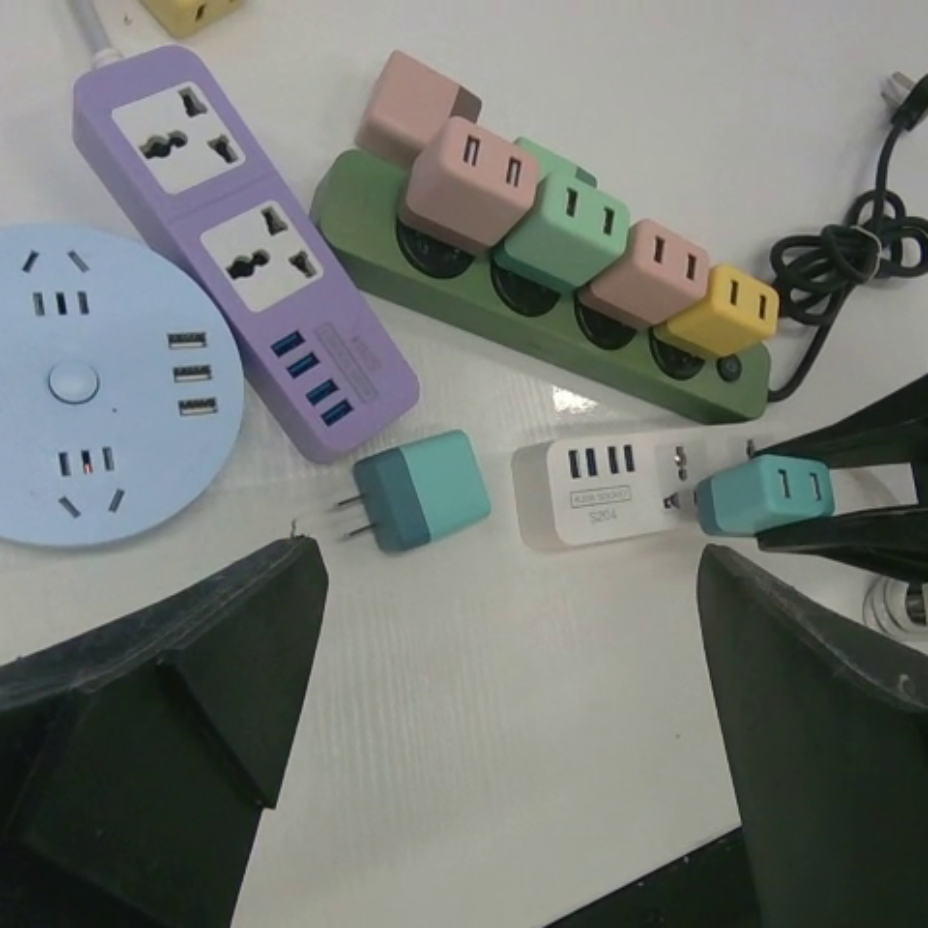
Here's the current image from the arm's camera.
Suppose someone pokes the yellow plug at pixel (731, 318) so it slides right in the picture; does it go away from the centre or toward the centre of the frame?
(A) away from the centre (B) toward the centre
(A) away from the centre
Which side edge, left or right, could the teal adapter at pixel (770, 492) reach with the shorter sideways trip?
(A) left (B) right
(B) right
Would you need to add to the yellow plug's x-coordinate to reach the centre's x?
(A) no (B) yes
(A) no
